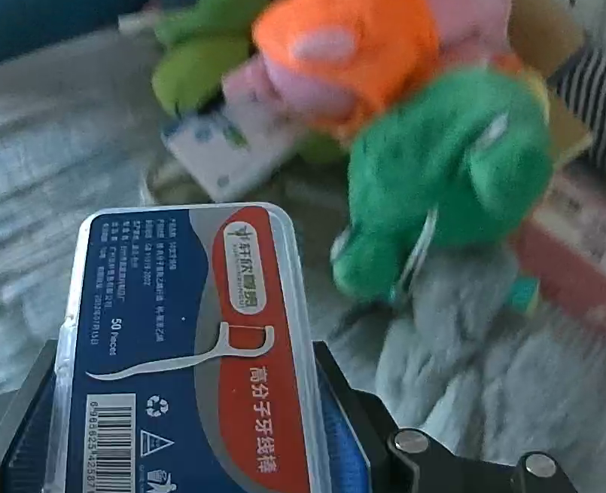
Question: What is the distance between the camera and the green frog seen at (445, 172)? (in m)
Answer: 0.199

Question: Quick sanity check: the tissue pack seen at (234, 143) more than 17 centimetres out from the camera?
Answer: yes

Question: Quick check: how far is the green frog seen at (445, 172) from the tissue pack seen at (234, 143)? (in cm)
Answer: 16.2

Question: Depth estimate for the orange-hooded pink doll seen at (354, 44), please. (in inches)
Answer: 8.6

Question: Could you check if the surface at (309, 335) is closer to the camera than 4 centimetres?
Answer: no

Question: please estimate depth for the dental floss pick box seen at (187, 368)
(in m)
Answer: 0.090

